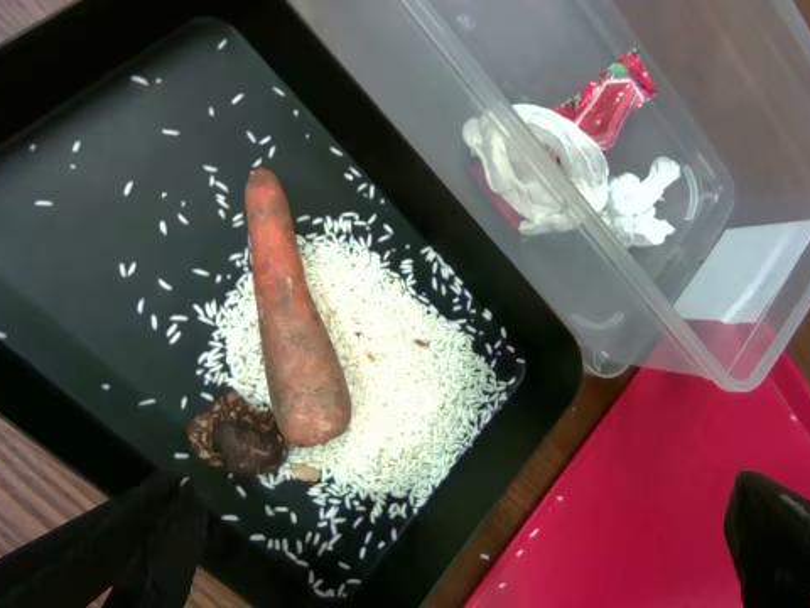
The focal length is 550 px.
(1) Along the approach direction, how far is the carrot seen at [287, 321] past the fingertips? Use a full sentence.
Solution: Projected onto the approach axis, the distance from the fingertips to the carrot seen at [287, 321] comes to 136 mm.
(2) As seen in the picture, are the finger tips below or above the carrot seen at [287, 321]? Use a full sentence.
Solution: In the picture, the finger tips are below the carrot seen at [287, 321].
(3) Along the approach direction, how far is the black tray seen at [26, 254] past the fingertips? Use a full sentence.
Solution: Projected onto the approach axis, the distance from the fingertips to the black tray seen at [26, 254] comes to 135 mm.
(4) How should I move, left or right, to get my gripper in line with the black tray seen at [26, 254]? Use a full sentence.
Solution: From the hand's current position, the black tray seen at [26, 254] is to the left.
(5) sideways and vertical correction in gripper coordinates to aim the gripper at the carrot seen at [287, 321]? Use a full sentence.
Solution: Aligning the claw with the carrot seen at [287, 321] in the tool frame takes 75 mm left and 37 mm down.
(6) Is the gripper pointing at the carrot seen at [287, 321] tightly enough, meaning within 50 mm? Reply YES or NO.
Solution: NO.
